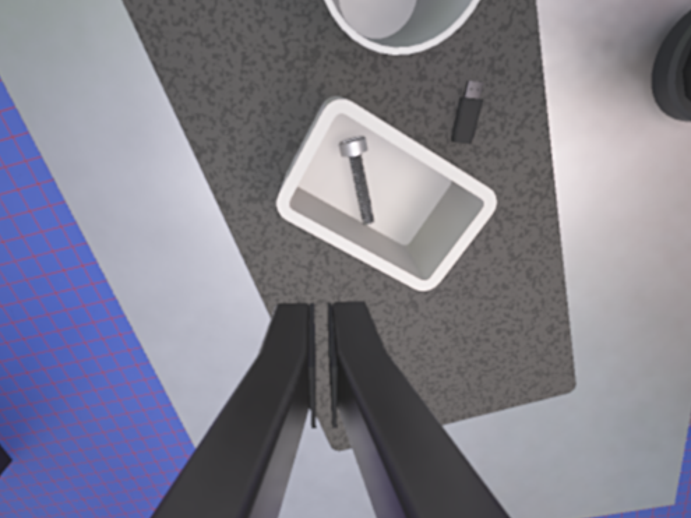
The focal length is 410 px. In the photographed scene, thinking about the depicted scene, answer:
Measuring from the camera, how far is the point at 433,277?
12.51 inches

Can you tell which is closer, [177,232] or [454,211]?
[454,211]

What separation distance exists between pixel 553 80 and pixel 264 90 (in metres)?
0.23

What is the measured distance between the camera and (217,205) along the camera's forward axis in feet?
1.21

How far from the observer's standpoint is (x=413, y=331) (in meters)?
0.43

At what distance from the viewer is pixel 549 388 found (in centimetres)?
47.1

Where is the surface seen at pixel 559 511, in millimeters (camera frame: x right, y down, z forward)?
(286, 341, 556)

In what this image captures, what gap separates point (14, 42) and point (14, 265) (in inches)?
38.96

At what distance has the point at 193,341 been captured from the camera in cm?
42.1

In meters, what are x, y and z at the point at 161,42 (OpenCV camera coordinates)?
(-0.142, -0.166, 0.317)

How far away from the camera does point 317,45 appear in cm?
32.6

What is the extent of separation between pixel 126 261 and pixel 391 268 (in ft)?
0.84

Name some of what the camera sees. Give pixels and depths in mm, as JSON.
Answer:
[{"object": "plug", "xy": [468, 113], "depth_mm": 344}, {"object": "bolt", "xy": [359, 175], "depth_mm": 346}, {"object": "bin", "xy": [398, 191], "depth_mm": 371}]

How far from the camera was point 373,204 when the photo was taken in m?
0.37

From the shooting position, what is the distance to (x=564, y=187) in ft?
1.26

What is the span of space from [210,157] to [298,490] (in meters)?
0.43
